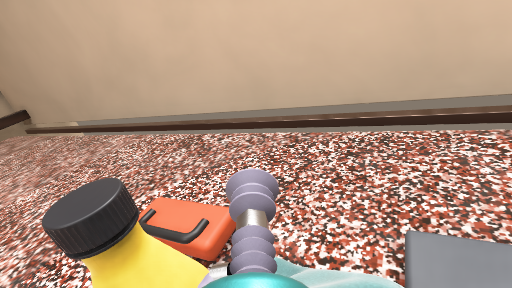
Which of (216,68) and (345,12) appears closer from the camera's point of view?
(345,12)

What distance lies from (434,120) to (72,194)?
0.51 metres

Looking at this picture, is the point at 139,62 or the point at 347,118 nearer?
the point at 347,118

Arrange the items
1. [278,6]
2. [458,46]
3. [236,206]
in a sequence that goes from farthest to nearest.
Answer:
[278,6] > [458,46] > [236,206]

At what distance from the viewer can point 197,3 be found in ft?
2.23

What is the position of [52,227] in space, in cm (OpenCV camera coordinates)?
(-7.5, 3.1, 9.7)

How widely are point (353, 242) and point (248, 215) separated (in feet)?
0.69

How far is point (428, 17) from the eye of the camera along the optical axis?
496 millimetres

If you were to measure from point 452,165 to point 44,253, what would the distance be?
1.872 feet

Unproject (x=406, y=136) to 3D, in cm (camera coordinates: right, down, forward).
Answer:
(23.7, -1.2, 41.4)

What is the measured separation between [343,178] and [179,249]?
229 mm

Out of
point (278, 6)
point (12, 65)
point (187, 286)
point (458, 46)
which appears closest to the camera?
point (187, 286)

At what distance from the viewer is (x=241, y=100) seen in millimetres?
779

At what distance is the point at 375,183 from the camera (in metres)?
0.34

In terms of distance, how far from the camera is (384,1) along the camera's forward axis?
51.2cm

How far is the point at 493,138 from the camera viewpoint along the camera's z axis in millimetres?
359

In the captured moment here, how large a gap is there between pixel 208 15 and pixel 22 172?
655 millimetres

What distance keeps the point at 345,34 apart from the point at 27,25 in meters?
1.21

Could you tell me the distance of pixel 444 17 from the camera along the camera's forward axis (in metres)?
0.49

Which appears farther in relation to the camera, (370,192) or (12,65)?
(12,65)

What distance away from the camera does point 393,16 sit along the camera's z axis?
0.52 m

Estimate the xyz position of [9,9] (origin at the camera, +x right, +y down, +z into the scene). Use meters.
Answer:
(-0.967, -0.527, 1.031)

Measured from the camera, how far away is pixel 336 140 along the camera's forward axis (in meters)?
0.46
